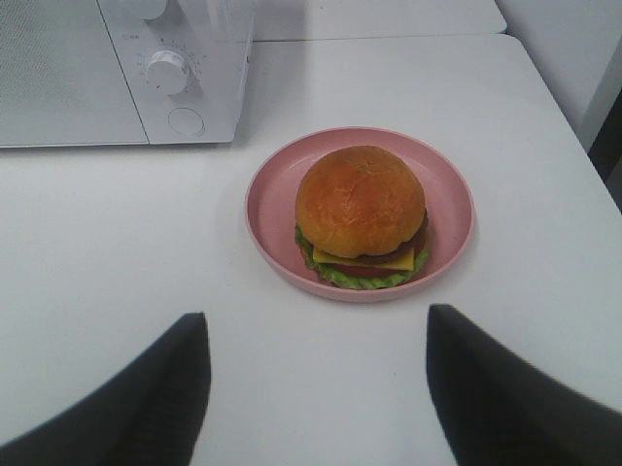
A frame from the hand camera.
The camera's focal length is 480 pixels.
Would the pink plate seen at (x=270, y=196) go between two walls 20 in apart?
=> yes
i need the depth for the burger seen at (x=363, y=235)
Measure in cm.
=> Around 35.2 cm.
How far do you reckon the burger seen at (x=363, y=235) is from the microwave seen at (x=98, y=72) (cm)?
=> Straight line: 30.1 cm.
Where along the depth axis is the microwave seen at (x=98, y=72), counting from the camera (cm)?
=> 46.1 cm, roughly.
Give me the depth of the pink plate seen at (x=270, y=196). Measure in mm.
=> 477 mm from the camera.
